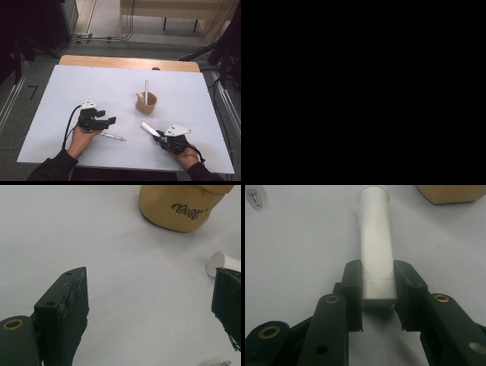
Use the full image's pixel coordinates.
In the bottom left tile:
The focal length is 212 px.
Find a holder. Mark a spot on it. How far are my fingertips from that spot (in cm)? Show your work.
Where the fingertips would meet: pixel (147, 283), depth ≈ 11.2 cm
Holder: pixel (187, 194), depth ≈ 20.2 cm
Forward = object depth − fingertip depth = 20.2 − 11.2 = 9.0 cm
Right of the fingertips ≈ 4.6 cm
Down from the fingertips ≈ -8.4 cm
Total distance = √(forward² + right² + down²) = √(9.0² + 4.6² + (-8.4)²) = 13.1 cm
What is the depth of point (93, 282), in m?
0.17
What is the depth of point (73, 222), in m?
0.20
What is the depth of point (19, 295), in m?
0.14
